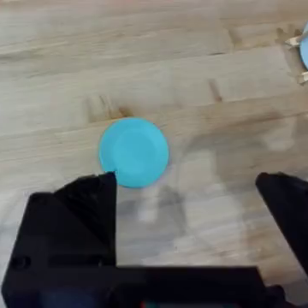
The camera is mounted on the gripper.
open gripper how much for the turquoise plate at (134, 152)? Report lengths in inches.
approximately 4.6 in
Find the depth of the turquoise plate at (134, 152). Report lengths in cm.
approximately 51.2 cm
